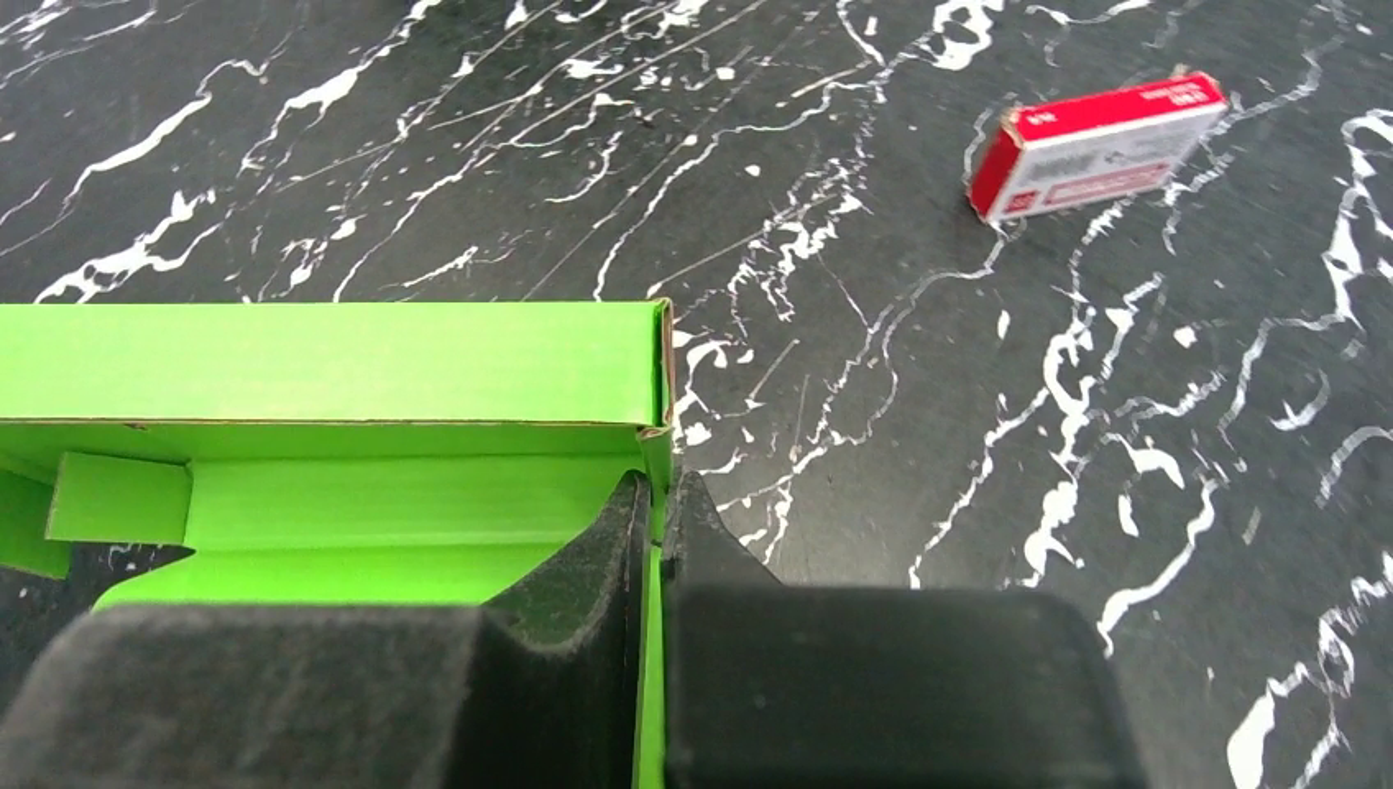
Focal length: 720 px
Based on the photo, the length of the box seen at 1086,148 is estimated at 7.4 centimetres.
